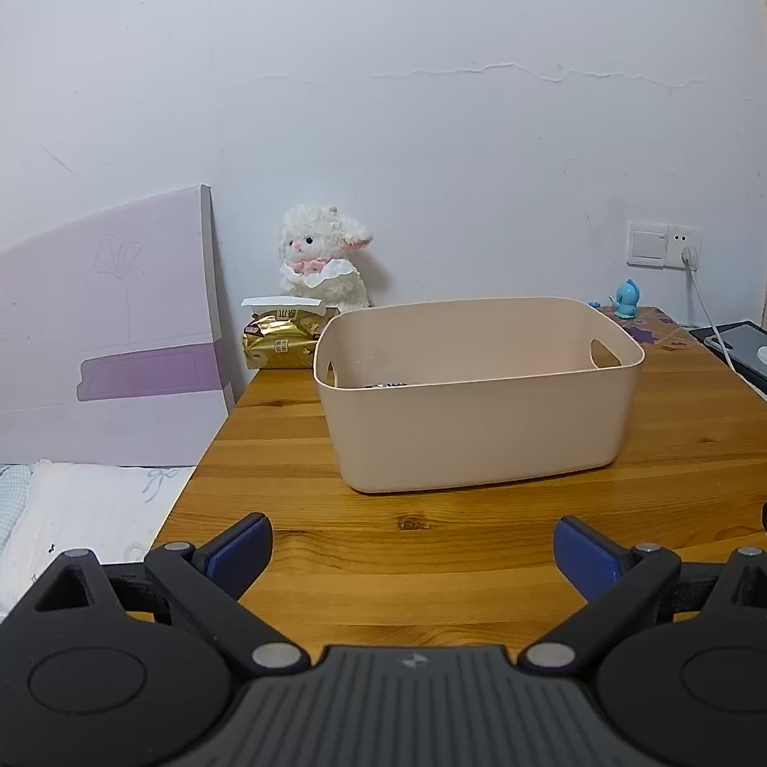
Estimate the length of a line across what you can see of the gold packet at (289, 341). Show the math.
Real span ≈ 10.6 cm
Edge pixels: (289, 297), (289, 368)
Span in pixels = 368 − 297 = 71 px
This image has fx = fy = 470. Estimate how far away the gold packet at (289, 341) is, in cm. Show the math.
Distance = focal length × real span / span in pixels = 470 × 10.6 / 71 = 70.2 cm
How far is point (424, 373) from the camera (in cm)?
56.6
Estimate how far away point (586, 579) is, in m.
0.114
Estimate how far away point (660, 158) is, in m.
0.717
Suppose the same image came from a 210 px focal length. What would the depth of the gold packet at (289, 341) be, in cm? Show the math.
Distance = focal length × real span / span in pixels = 210 × 10.6 / 71 = 31.4 cm
